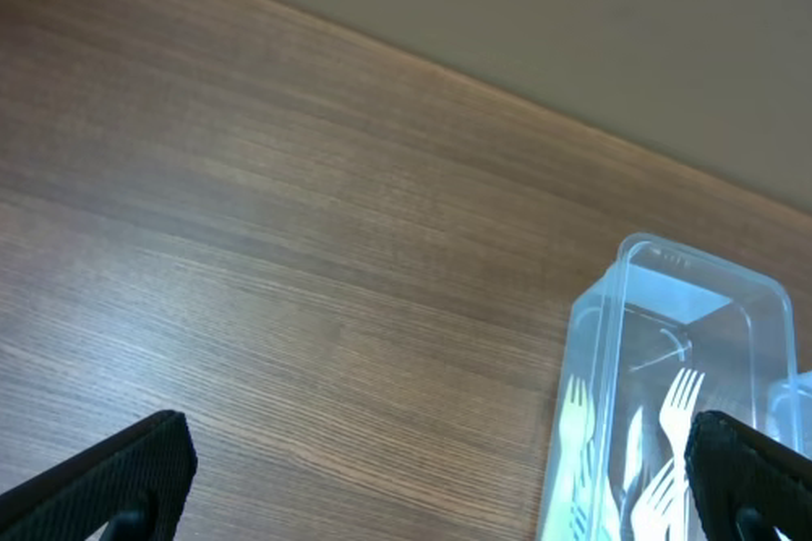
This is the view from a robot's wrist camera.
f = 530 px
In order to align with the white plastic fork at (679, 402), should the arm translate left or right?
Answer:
right
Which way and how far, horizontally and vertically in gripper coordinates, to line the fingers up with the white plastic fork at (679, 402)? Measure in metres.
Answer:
right: 0.190, down: 0.224
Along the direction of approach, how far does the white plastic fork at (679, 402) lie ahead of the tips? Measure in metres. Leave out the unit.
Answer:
0.256
